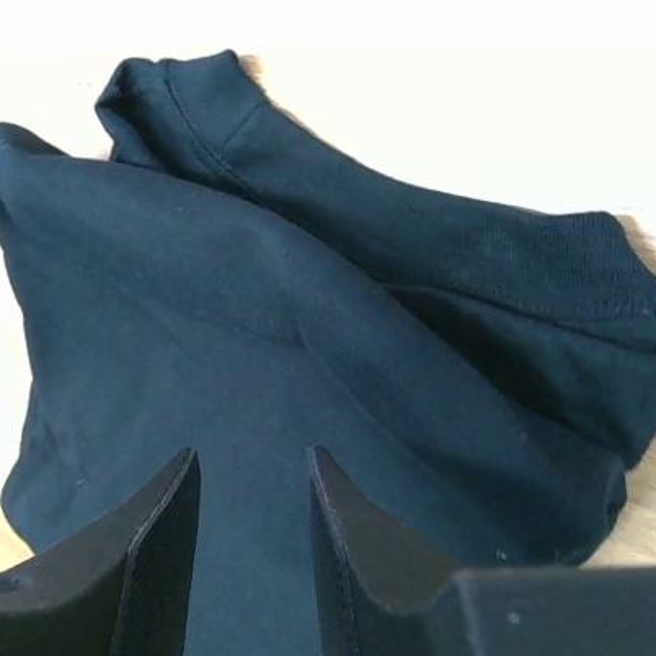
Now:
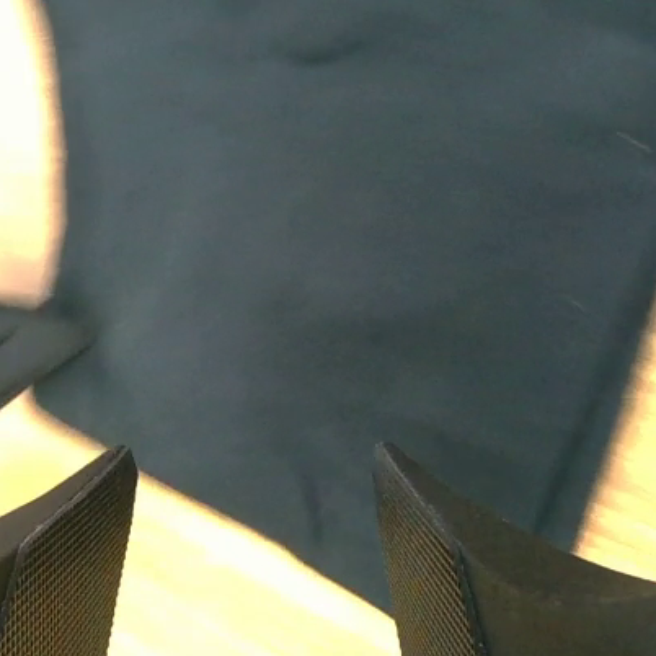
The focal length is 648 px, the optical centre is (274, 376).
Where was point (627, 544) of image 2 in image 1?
out of view
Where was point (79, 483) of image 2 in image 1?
on the gripper
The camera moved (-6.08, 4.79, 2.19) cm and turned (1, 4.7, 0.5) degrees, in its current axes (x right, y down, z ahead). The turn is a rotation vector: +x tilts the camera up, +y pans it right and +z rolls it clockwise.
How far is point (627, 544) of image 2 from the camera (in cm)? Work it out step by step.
Match in image 1: out of view, so can't triangulate
Depth by eye ≈ 18.6 cm
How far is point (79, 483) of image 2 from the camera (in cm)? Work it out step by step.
Match in image 1: it moves with the camera, so can't triangulate
Depth by eye ≈ 12.1 cm
